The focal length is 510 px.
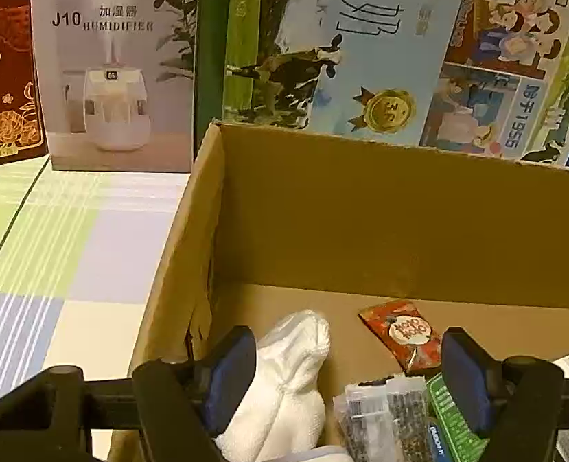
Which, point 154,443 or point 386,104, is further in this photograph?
point 386,104

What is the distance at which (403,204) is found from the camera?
304 millimetres

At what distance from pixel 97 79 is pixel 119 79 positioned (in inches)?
0.73

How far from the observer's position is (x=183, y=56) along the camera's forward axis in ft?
1.236

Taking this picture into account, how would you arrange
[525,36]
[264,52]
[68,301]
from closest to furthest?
1. [68,301]
2. [264,52]
3. [525,36]

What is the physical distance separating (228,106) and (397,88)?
142 mm

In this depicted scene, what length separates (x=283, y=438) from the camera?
0.228 meters

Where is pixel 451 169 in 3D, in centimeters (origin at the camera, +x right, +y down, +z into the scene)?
(9.6, -3.6, 28.5)

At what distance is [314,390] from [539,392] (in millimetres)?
184

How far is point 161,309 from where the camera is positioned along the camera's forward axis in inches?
7.30

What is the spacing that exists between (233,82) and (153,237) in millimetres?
138

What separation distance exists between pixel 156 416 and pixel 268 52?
345mm

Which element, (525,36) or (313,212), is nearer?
(313,212)

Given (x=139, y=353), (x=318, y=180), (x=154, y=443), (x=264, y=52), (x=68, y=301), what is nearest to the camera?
(x=154, y=443)

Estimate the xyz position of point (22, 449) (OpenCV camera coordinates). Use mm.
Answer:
(-40, 32, 65)

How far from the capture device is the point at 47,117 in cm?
39.7

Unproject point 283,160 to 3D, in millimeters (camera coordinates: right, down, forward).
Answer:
(-1, -40, 289)

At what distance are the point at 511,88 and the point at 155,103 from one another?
1.093 feet

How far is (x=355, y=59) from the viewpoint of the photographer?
1.286 ft

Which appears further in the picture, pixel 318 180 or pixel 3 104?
pixel 3 104

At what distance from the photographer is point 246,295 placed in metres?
0.356

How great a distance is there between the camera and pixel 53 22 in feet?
1.122

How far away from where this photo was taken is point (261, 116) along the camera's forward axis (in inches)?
16.61
